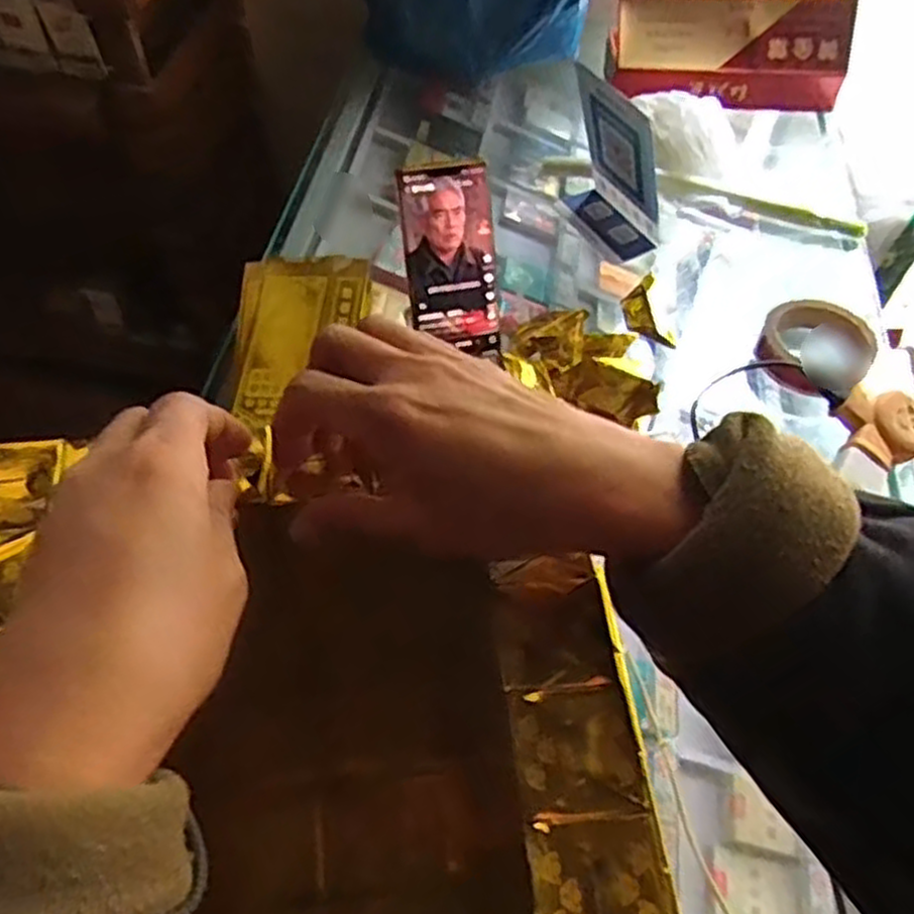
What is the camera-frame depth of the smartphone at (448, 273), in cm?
66.1
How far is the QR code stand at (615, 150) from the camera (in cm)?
80.2
